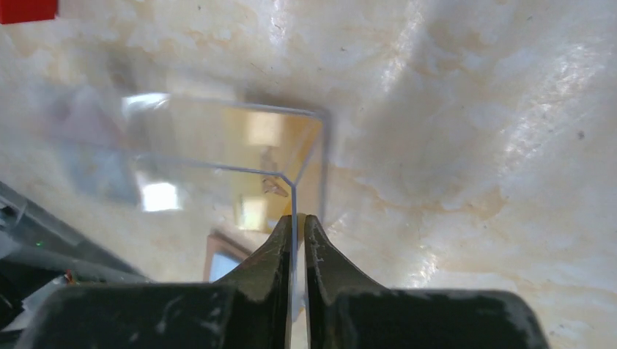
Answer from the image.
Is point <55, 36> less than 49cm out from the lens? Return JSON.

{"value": true}

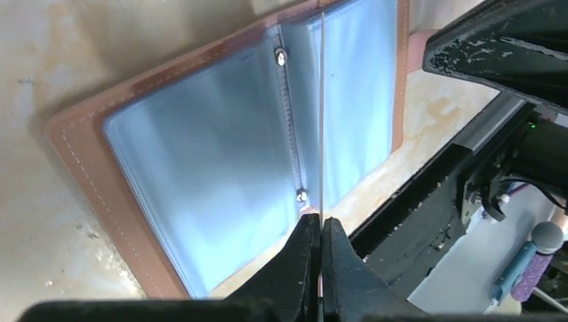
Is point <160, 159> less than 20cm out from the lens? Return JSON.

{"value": true}

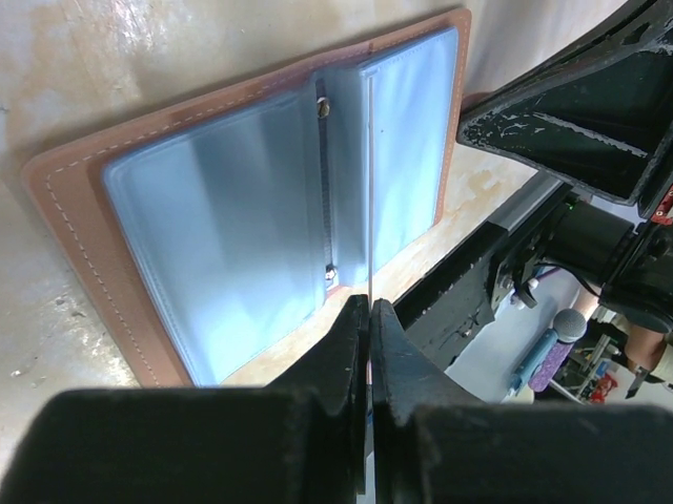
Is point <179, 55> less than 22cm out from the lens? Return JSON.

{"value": true}

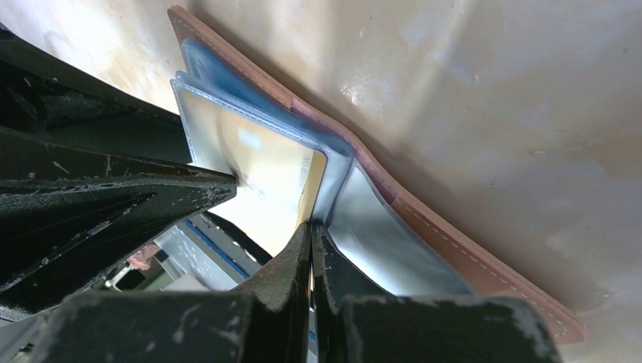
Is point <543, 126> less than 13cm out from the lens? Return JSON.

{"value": true}

